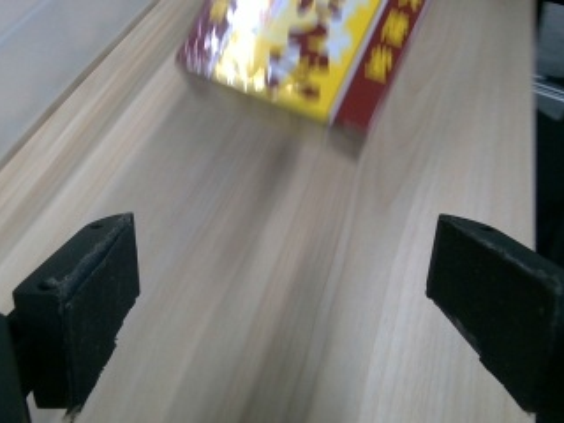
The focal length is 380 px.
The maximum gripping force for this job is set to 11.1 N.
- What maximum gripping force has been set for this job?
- 11.1 N
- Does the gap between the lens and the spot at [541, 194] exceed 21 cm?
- yes
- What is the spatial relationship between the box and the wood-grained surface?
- The box is on the wood-grained surface.
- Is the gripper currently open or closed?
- It is open.
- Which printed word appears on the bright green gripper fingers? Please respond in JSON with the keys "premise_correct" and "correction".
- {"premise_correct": false, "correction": "The gripper fingers are black, not bright green, and no printed word is visible on them."}
